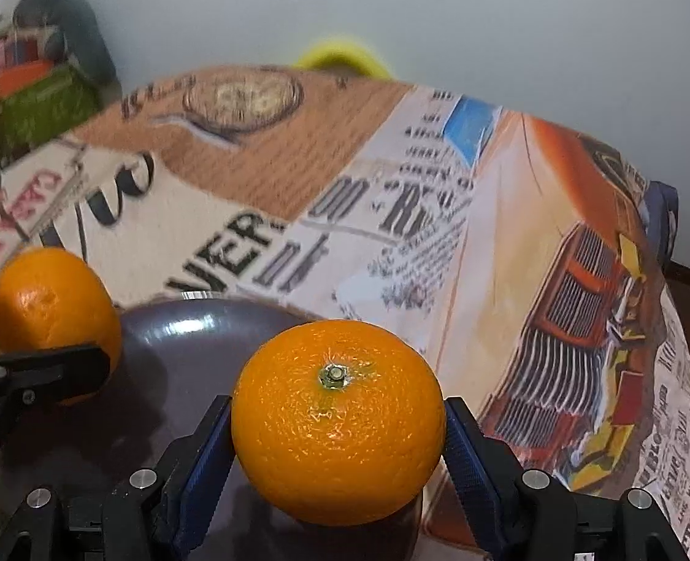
> If you measured straight from pixel (x=635, y=458) to pixel (x=400, y=62) with a ruler, what would you get?
About 1.119 metres.
> If you measured straight from pixel (x=340, y=162) to pixel (x=148, y=26) with a ruler, what would you get?
About 1.234 metres.
> If you measured straight from pixel (x=211, y=382) to pixel (x=375, y=355) with a ruler, what would you get?
About 0.106 metres.
> Depth reading at pixel (x=148, y=26)?
It's roughly 0.976 metres from the lens.
> please estimate depth for pixel (x=375, y=355)
Around 0.099 metres.
> What distance is pixel (x=400, y=62) from the camera at?
It's roughly 0.983 metres from the lens.
> From the camera, how far is pixel (x=211, y=382)?
The camera is 0.170 metres from pixel (x=211, y=382).
